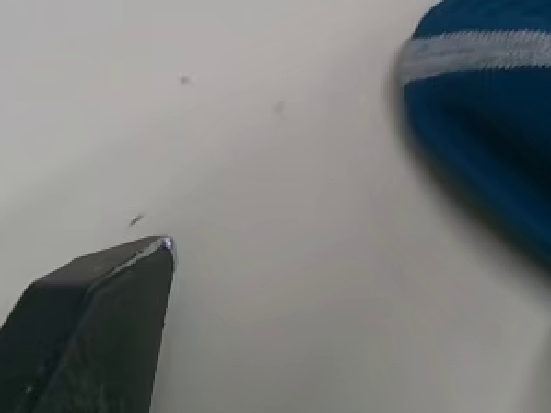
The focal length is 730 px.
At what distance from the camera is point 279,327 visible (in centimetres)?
11.0

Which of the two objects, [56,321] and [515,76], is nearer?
[56,321]

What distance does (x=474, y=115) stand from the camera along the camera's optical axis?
12.4 centimetres

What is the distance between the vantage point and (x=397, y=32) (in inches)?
5.68

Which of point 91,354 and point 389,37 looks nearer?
point 91,354

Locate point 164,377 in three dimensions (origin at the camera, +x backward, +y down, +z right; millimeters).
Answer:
(-104, 24, -15)

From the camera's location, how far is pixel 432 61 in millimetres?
131

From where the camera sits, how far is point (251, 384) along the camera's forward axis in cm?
10.5

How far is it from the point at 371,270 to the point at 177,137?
40mm

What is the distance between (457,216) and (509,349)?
0.079ft

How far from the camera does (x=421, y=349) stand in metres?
0.111

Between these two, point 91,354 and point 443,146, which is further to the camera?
point 443,146

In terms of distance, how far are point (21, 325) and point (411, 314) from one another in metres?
0.061

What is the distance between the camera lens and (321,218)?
0.395 feet

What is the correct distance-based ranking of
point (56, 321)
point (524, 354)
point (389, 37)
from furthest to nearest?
1. point (389, 37)
2. point (524, 354)
3. point (56, 321)

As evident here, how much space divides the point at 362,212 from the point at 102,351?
0.188 feet

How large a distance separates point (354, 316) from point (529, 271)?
0.032m

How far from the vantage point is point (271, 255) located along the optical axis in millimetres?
116

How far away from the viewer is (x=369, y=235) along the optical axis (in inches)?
4.71

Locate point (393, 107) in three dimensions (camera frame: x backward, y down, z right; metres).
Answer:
(-0.134, -0.018, 0.022)

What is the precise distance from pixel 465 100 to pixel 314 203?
0.106 ft

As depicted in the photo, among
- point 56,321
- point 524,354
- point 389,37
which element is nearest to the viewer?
point 56,321

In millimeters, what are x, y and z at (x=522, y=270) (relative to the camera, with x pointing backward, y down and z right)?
(-119, 11, 42)
